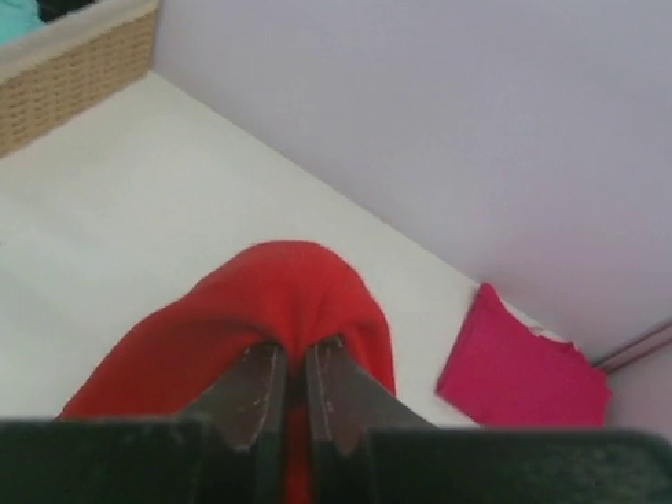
measured depth of the surface at (296, 135)	90.1 centimeters
the surface at (404, 352) observed depth	79.6 centimeters
the surface at (375, 227) camera range	92.6 centimeters
the surface at (330, 84) depth	81.6 centimeters
measured depth of the surface at (638, 282)	82.3 centimeters
